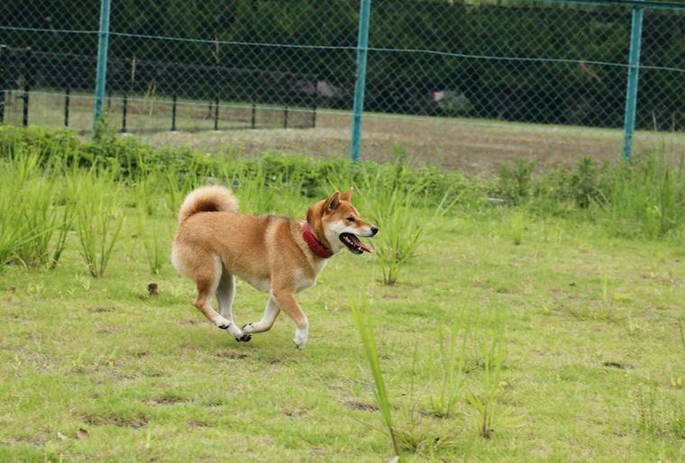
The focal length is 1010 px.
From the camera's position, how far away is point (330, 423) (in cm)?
397

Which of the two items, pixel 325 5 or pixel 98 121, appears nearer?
pixel 98 121

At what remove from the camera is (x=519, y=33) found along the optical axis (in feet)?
41.1

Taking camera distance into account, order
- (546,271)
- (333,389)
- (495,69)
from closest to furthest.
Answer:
(333,389)
(546,271)
(495,69)

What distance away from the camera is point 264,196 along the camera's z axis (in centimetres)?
827

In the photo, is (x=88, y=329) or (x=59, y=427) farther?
(x=88, y=329)

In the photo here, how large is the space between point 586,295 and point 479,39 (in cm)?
595

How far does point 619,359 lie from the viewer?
17.4 ft

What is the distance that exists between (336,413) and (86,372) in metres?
1.18

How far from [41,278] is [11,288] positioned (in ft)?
1.08

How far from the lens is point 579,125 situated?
12.6 m

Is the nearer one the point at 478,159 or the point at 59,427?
the point at 59,427

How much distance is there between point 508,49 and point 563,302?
661 cm

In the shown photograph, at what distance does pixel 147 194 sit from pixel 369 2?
3.46 metres

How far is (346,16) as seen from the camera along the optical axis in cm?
1277

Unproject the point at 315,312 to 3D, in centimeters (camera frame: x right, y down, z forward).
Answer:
(-17, 49, 611)

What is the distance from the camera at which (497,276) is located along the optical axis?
7434 millimetres

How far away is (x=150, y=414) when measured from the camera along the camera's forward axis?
3.94 metres

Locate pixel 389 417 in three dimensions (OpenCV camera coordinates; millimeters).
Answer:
(153, 602, 3262)

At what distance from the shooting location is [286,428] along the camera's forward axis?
12.7 ft

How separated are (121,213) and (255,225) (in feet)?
10.5

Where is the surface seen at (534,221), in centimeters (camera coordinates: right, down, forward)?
(193, -10, 1016)

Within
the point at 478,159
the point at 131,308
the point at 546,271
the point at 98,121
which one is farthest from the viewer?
the point at 478,159
